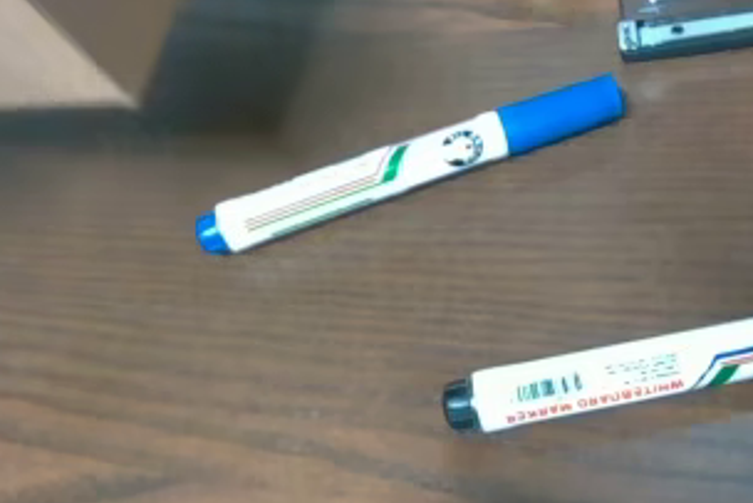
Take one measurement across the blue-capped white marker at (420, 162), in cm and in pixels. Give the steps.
True size ~ 13.9 cm
Edges: (198, 238), (622, 94)
Apparent size = sqrt((622 - 198)**2 + (238 - 94)**2) = 448 px
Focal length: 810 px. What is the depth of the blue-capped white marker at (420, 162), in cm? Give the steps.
Distance from the camera = focal length * true size / apparent size = 810 * 13.9 / 448 = 25.1 cm
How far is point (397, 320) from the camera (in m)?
0.235
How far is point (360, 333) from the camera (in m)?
0.235
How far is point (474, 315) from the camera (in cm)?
23.1
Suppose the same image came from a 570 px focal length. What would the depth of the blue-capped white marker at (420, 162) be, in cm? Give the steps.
Distance from the camera = focal length * true size / apparent size = 570 * 13.9 / 448 = 17.7 cm
